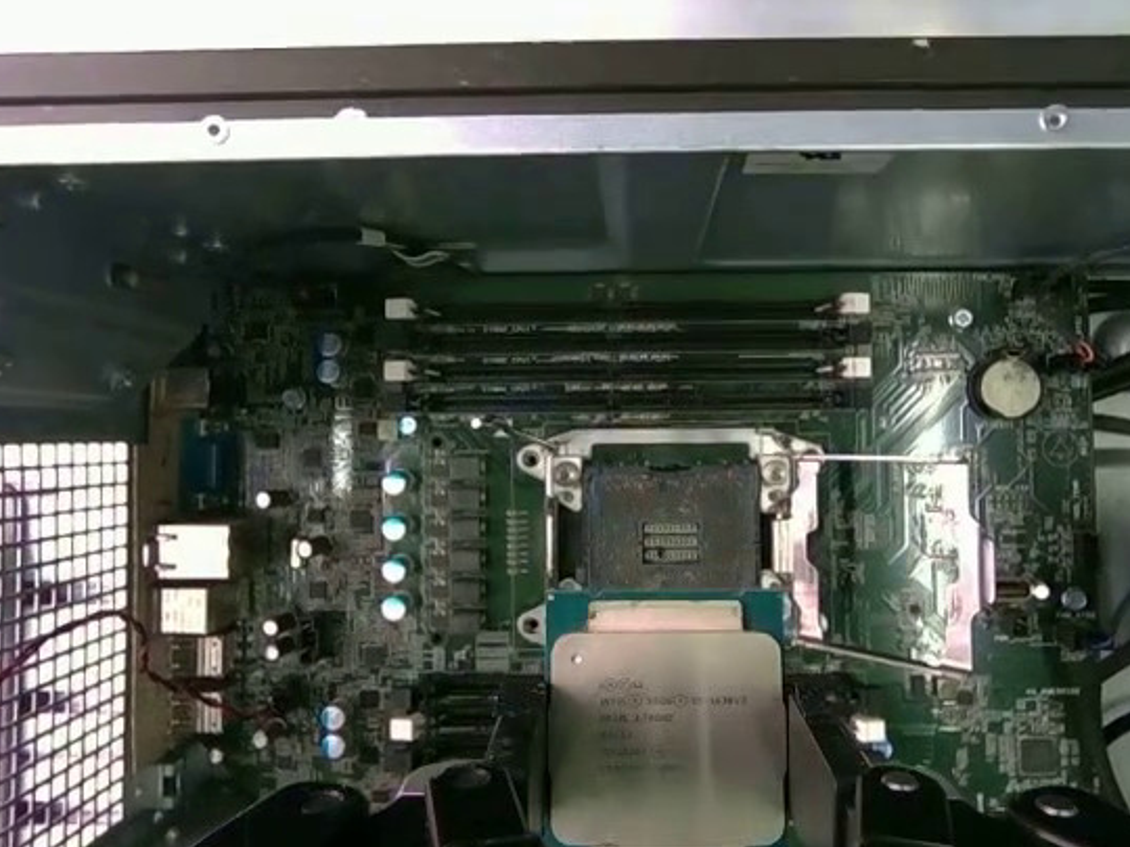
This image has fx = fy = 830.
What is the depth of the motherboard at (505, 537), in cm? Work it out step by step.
Actual size ≈ 29.9 cm
Opposite edges: (157, 535), (1093, 542)
Apparent size = sqrt((1093 - 157)^2 + (542 - 535)^2) = 936 px
Depth = focal length * actual size / apparent size = 830 * 29.9 / 936 = 26.5 cm
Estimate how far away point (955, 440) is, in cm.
27.9
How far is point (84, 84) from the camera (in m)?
0.137
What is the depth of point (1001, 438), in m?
0.279
